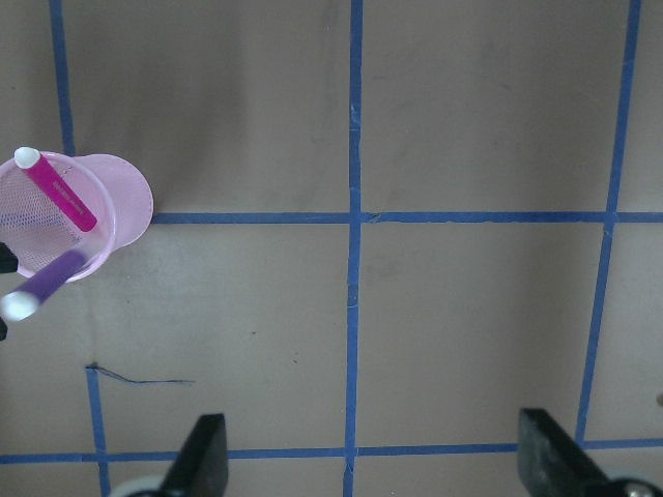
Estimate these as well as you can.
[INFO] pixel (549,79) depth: 42 cm
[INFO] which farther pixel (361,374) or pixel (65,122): pixel (361,374)
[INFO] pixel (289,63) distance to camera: 40 cm
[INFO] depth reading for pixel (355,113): 41 cm
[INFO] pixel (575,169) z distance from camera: 43 cm
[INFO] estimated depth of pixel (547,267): 45 cm
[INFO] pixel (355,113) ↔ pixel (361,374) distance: 25 cm
